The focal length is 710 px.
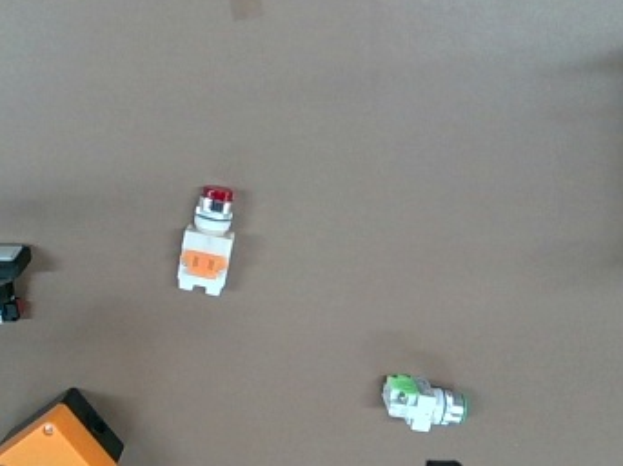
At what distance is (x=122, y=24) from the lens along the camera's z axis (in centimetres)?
51.5

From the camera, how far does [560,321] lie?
587mm

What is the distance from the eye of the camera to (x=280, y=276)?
567mm

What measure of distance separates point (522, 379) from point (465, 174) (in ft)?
0.59

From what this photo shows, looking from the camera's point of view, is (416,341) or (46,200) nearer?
(46,200)

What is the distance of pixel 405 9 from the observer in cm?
52.3

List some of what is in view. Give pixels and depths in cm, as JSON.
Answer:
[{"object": "button", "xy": [206, 247], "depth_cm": 53.0}, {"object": "orange box", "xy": [51, 463], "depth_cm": 52.9}]

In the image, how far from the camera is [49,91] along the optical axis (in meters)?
0.52

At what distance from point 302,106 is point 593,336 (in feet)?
0.99

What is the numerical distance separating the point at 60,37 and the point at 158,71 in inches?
3.07

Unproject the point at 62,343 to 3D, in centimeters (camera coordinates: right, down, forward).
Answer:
(-20.6, 9.2, 57.2)

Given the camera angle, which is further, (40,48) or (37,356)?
(37,356)

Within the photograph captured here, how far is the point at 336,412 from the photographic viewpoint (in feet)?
1.96

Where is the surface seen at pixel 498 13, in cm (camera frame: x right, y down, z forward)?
(13.8, -16.3, 52.7)

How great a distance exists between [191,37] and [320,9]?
0.10m

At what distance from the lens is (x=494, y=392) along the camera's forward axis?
23.57 inches

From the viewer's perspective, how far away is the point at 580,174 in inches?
21.99

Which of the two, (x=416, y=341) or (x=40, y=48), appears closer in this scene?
(x=40, y=48)
